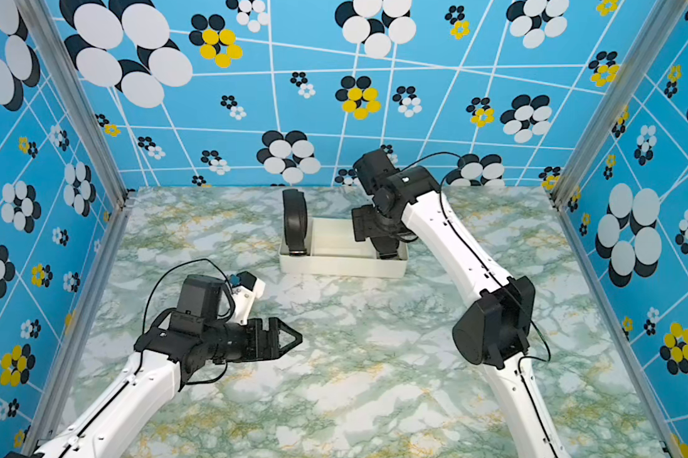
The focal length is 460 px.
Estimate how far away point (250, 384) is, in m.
0.91
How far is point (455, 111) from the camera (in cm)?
108.0
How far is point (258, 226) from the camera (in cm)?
116.8
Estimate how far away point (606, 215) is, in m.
1.08
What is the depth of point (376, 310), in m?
1.01
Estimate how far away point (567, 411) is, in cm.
87.2
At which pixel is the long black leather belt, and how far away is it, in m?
(296, 209), 0.970 m
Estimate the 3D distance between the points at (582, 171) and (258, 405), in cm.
96.5
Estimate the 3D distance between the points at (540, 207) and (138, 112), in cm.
104.1
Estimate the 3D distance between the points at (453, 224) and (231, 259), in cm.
58.6
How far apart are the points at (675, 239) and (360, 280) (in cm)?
61.9
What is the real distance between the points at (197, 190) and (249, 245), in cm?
24.6
